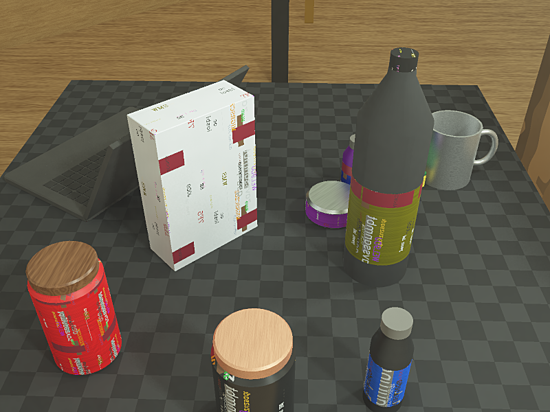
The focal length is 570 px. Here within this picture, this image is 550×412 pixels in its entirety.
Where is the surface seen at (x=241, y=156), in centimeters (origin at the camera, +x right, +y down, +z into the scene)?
(-4.5, -6.7, 77.1)

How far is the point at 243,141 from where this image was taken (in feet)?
2.491

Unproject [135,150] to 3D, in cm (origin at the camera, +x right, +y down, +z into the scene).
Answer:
(-17.7, -7.1, 72.0)

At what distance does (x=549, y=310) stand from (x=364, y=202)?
0.284m

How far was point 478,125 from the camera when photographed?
0.923 m

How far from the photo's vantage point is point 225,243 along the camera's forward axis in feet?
2.735

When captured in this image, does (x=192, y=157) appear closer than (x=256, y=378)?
No

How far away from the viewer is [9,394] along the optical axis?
63.4cm

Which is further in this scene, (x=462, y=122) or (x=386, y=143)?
(x=462, y=122)

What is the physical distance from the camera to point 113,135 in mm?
1061

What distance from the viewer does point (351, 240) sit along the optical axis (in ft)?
2.448

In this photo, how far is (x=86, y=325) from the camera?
1.991ft

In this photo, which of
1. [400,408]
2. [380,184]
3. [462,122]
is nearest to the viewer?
[400,408]

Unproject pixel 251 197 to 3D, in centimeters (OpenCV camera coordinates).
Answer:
(-3.3, -1.2, 82.6)

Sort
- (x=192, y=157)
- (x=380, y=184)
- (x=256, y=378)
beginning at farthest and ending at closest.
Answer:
1. (x=192, y=157)
2. (x=380, y=184)
3. (x=256, y=378)

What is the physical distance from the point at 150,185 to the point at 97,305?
0.182 meters

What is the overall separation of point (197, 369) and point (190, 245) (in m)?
0.186

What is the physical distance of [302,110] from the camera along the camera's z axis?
45.76 inches

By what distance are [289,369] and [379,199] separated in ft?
0.829

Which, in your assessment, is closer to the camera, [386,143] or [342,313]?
[386,143]

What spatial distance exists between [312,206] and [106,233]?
0.311m

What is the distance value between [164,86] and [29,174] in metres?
0.400

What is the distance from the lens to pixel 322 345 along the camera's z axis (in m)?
0.688
